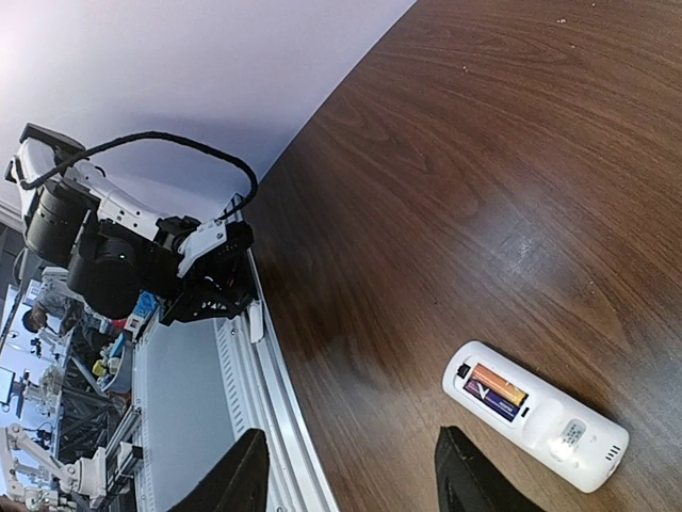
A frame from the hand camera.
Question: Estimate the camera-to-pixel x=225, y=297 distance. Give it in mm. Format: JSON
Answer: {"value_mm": 426}

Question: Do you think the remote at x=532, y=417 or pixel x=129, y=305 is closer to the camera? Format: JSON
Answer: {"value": "remote at x=532, y=417"}

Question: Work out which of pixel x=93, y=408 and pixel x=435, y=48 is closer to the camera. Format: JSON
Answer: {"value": "pixel x=435, y=48"}

